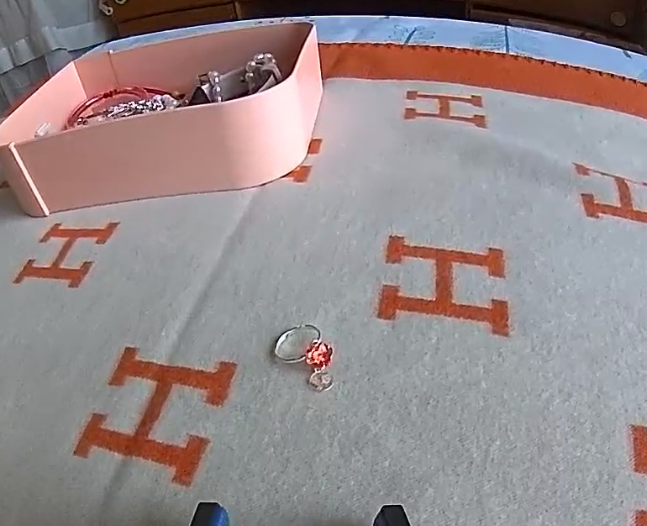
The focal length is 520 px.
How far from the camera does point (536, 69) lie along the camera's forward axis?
1.112 feet

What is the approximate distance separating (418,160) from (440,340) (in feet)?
0.366

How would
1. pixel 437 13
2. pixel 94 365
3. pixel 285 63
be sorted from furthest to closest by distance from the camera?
pixel 437 13
pixel 285 63
pixel 94 365

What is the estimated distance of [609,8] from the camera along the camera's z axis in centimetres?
80.6

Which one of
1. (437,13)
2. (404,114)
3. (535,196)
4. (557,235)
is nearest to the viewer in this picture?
(557,235)

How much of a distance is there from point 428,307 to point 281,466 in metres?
0.075

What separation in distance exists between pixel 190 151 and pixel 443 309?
13.3 centimetres

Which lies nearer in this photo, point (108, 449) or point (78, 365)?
point (108, 449)

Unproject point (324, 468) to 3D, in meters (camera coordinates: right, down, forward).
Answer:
(0.001, 0.056, 0.134)

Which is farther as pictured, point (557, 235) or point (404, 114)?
point (404, 114)

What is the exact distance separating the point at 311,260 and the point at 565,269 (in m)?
0.098

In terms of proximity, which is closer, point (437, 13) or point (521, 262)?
point (521, 262)

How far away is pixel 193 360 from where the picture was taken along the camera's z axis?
0.167 m

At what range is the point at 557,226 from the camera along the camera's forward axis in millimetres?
203

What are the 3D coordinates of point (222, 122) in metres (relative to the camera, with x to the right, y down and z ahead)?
(-0.043, -0.063, 0.218)

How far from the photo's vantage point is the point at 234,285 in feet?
0.631

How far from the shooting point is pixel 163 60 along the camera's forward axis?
323 mm

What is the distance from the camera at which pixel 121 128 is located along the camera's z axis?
22.1 centimetres

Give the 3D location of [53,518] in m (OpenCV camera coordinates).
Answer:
(-0.083, 0.074, 0.127)

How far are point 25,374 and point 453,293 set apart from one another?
16.3 cm

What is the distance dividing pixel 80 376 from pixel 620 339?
0.630ft

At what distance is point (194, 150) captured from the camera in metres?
0.228

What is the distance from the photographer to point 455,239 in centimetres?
20.0
